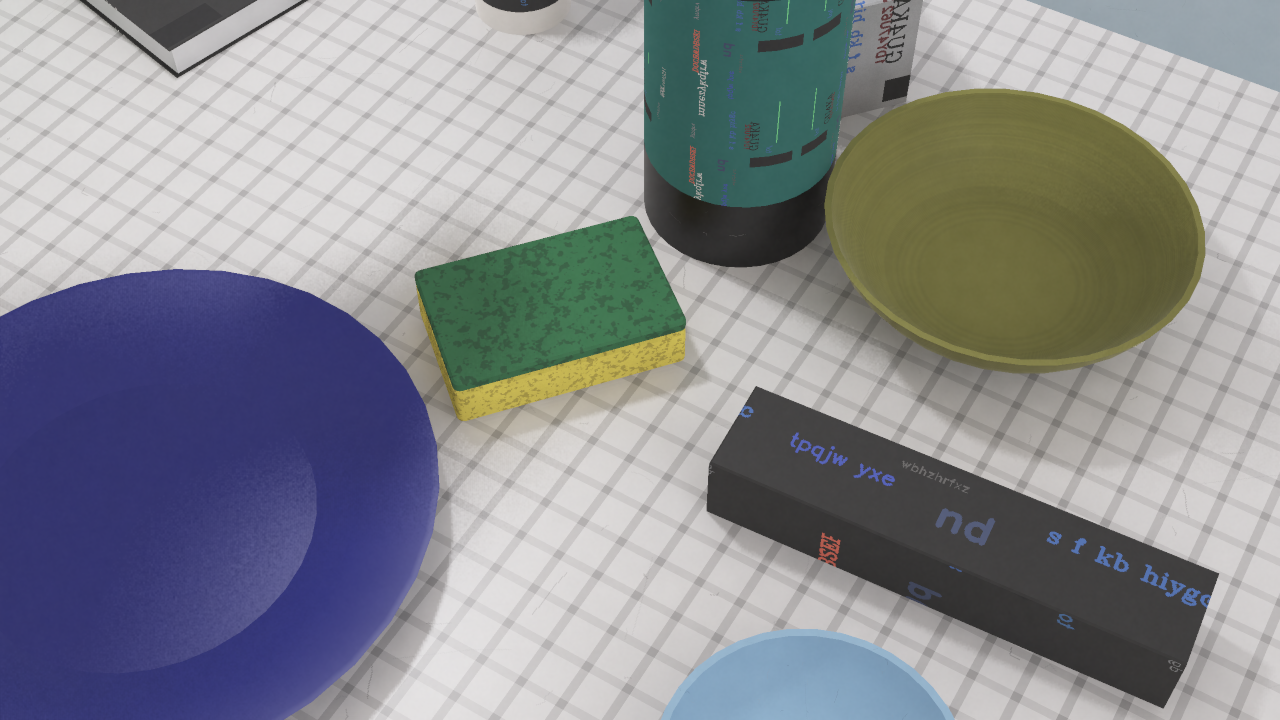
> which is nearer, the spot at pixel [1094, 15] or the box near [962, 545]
box near [962, 545]
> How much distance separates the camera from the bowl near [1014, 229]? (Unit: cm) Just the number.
78.2
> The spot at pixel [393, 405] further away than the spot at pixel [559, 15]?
no
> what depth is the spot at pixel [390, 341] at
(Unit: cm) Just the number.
74.6
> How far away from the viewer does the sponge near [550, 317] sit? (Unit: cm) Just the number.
71.8
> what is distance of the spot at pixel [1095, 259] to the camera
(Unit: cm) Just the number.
76.7
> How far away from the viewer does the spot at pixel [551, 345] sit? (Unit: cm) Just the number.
70.8
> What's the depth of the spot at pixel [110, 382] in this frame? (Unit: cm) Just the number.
72.5
